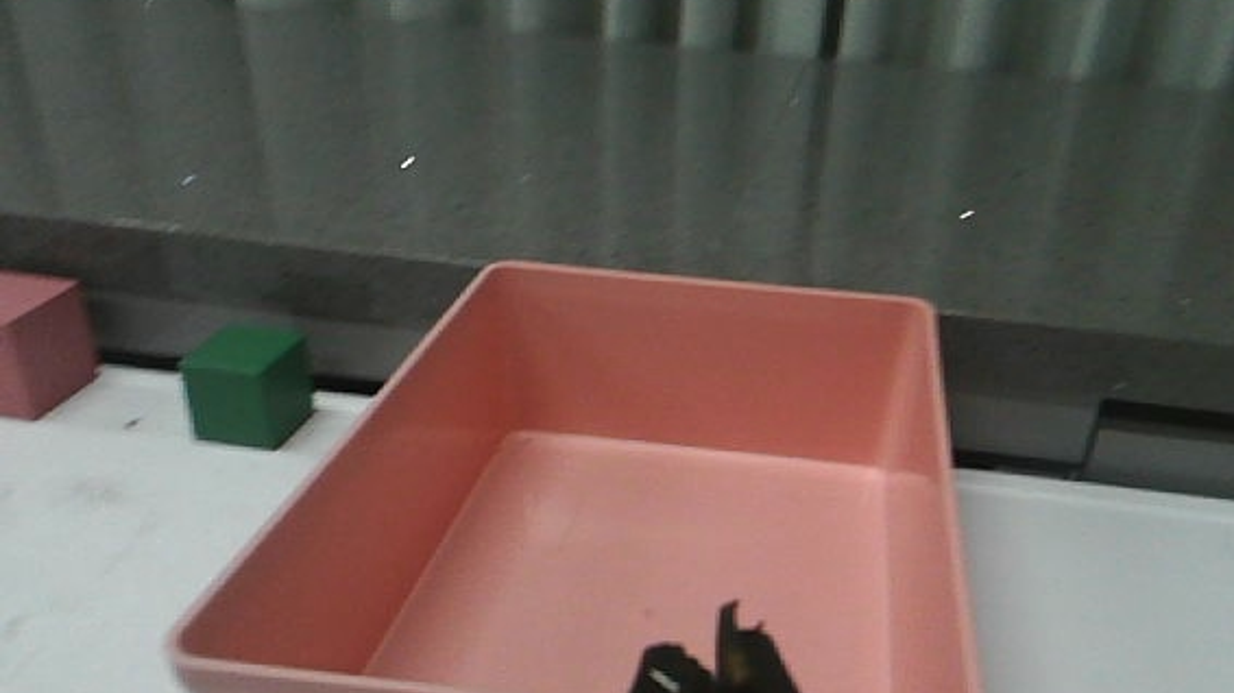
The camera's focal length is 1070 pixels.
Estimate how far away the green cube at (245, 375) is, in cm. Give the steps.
True size ≈ 6.6 cm
Endpoints: (245, 327), (245, 443)
Size in pixels = 443 - 327 = 116 px
Distance = focal length * true size / size in pixels = 1070 * 6.6 / 116 = 60.9 cm
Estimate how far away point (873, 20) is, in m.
1.096
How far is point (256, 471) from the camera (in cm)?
57.7
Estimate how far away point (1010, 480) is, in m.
0.600
